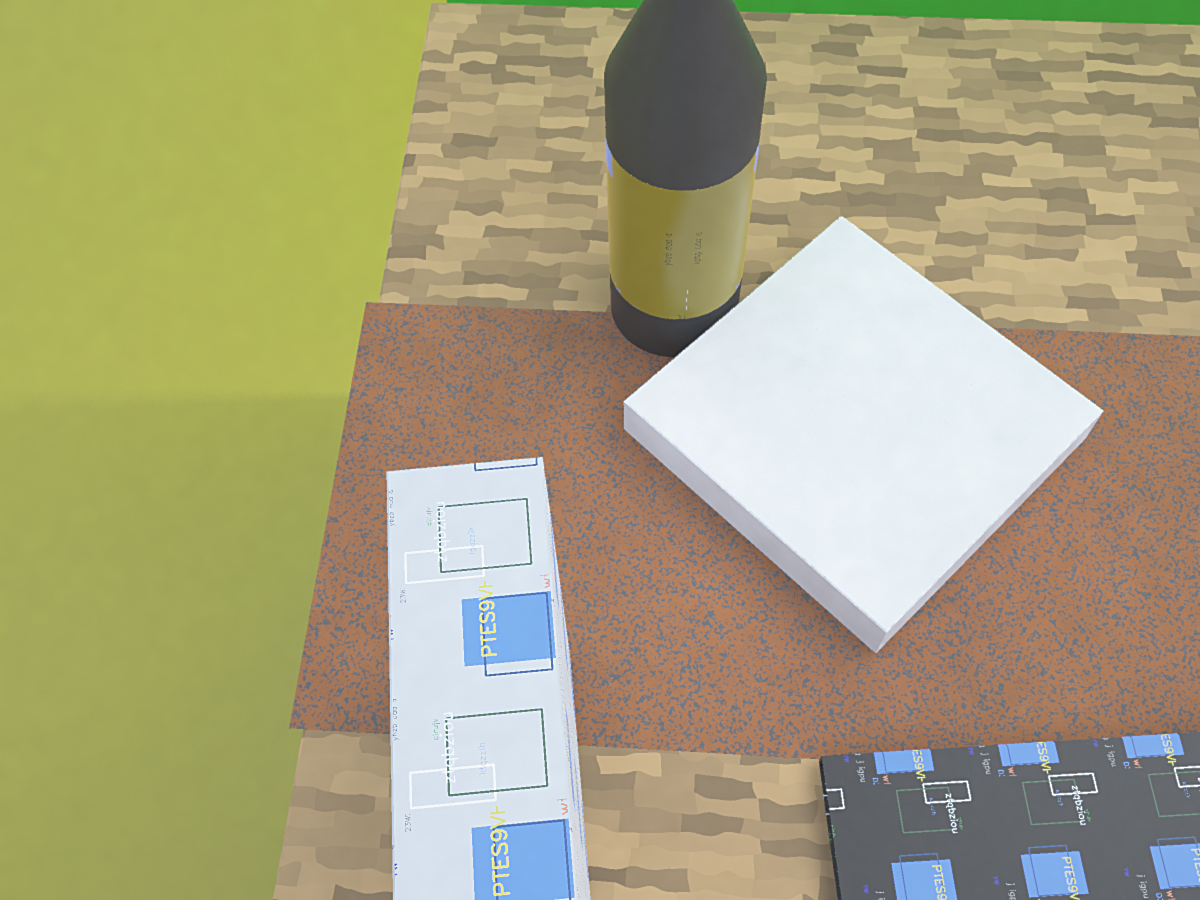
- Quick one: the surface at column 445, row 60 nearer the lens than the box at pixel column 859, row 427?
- nope
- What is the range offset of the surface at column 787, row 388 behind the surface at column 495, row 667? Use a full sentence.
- Along the optical axis, the surface at column 787, row 388 is offset behind the surface at column 495, row 667 by 26.8 cm.
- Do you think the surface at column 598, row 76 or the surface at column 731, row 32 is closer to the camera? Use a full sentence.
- Weighing the surface at column 598, row 76 against the surface at column 731, row 32 for camera distance, the nearer is the surface at column 731, row 32.
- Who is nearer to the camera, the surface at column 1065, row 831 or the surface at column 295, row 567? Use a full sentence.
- Between the surface at column 295, row 567 and the surface at column 1065, row 831, the nearer to the camera turns out to be the surface at column 1065, row 831.
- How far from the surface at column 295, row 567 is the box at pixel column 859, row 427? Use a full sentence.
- Measured point to point, the box at pixel column 859, row 427 and the surface at column 295, row 567 are 93.0 cm apart.
